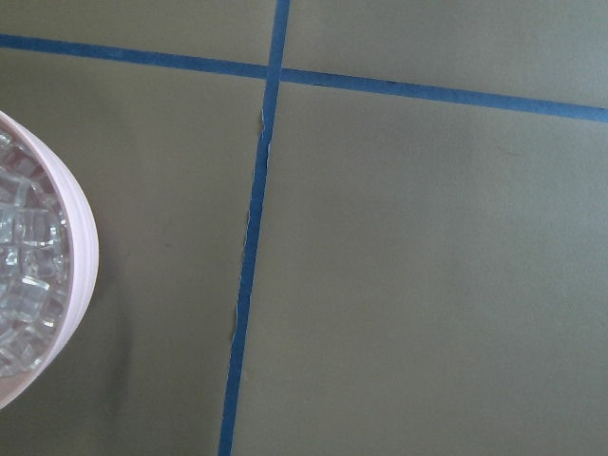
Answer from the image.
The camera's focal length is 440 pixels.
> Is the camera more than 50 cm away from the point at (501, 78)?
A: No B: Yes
A: No
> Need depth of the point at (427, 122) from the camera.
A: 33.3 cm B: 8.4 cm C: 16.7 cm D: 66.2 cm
A: 33.3 cm
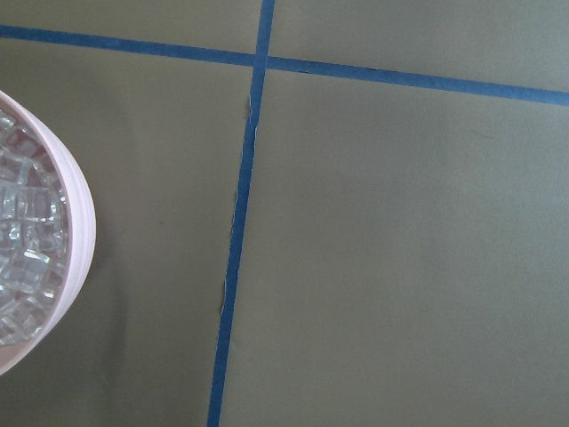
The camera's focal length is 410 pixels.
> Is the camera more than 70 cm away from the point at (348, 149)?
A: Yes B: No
B: No
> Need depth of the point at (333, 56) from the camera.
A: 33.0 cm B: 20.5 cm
A: 33.0 cm
